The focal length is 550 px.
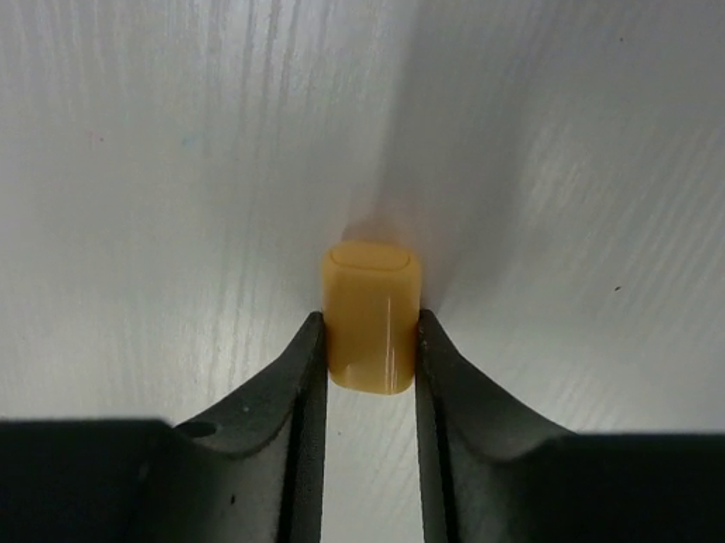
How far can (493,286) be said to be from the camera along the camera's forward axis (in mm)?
140

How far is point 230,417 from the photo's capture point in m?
0.082

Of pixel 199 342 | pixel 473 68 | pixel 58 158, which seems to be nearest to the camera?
pixel 473 68

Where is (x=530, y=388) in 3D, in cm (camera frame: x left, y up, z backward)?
(-4.8, -3.4, -15.9)

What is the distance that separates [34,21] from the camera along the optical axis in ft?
0.378

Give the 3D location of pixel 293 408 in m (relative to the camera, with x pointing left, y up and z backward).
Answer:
(0.011, -0.021, -0.086)

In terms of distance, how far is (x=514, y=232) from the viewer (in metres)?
0.130

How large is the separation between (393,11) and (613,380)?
0.114m

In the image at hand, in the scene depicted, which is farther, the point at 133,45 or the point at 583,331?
the point at 583,331

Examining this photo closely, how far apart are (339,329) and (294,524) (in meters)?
0.054

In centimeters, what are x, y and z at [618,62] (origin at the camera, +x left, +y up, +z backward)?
(-5.0, 4.1, -10.4)

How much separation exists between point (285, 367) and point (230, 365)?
72 mm

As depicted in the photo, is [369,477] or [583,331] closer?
[583,331]

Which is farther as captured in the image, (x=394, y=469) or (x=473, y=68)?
(x=394, y=469)

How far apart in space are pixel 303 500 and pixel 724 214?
0.351ft

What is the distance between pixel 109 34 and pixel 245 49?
29 millimetres

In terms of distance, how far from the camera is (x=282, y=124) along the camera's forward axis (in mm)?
122

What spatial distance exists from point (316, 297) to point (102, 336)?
2.81 inches

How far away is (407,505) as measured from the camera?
20.3 centimetres

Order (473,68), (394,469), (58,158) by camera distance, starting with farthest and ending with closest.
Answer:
(394,469)
(58,158)
(473,68)

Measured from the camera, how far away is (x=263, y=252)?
14.3 cm

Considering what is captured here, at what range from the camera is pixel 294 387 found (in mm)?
94

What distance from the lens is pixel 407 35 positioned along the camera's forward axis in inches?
4.21
